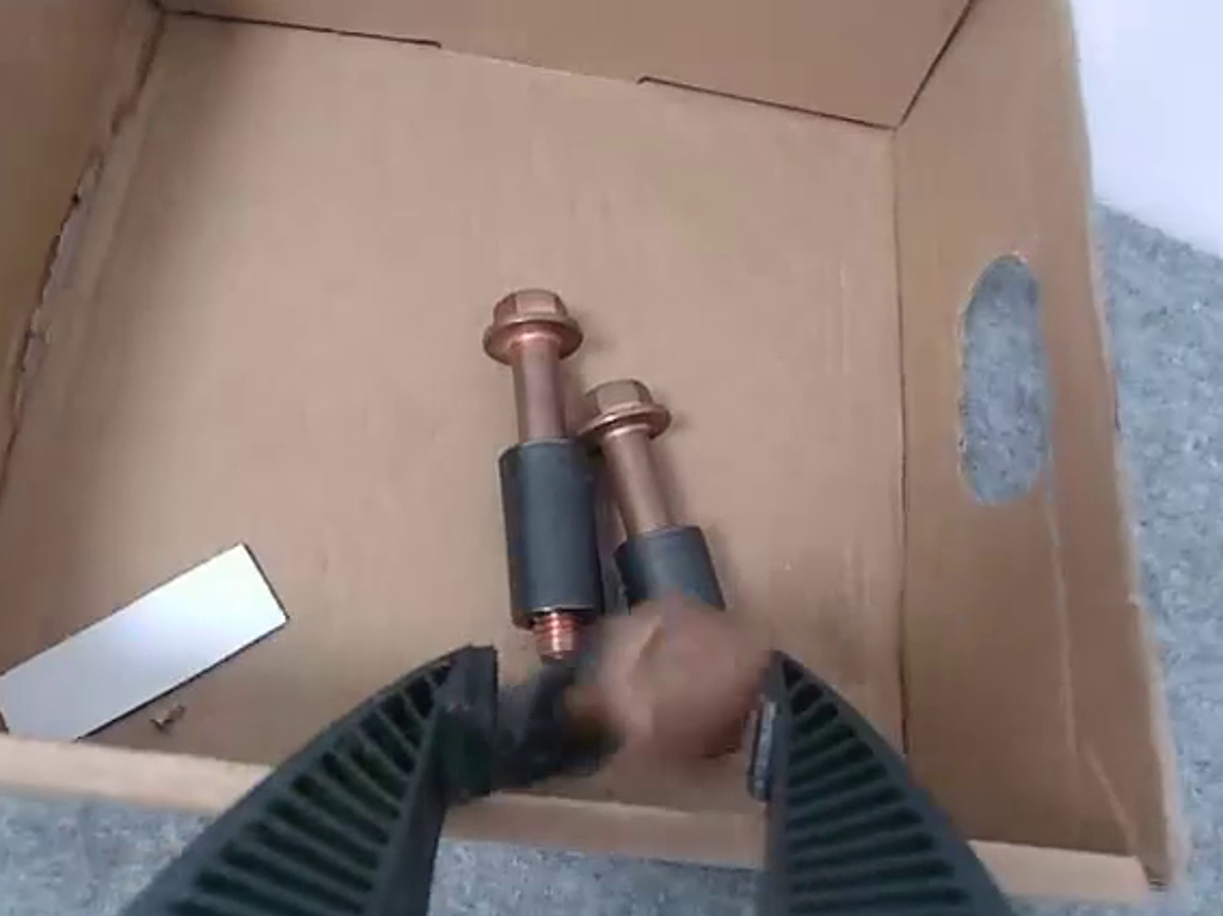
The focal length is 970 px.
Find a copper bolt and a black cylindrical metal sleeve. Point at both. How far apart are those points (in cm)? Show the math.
Copper bolt: pixel (627, 415), depth: about 19.4 cm
Black cylindrical metal sleeve: pixel (545, 474), depth: about 18.8 cm
Offset in the image plane: about 2.0 cm
Depth offset = 19.4 - 18.8 = 0.6 cm
Total distance = sqrt(offset in the image plane^2 + depth offset^2) = sqrt(2.0^2 + 0.6^2) = 2.1 cm
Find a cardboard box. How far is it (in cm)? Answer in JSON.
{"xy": [199, 240], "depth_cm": 21.2}
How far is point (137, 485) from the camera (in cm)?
19.2
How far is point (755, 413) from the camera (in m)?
0.22
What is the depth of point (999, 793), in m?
0.16
